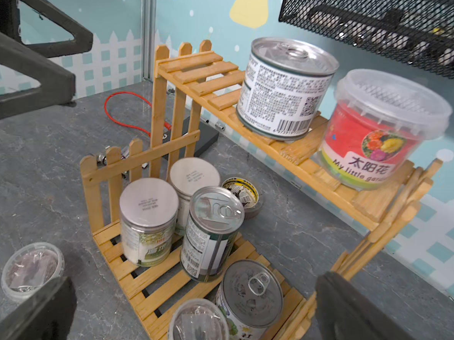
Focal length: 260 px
**How far ahead of your fingertips is the shorter pull-tab tin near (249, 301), counting only the way the gripper faces, in centimeters?**
The gripper's remaining advance to be level with the shorter pull-tab tin is 13.7 cm.

**gripper has to go left to reach the shorter pull-tab tin?**
no

**Determine, in the wrist camera frame, whether the TCP must shift up or down to point straight at the shorter pull-tab tin.**
To point straight at the shorter pull-tab tin, the robot's hand shifts in its camera picture down.

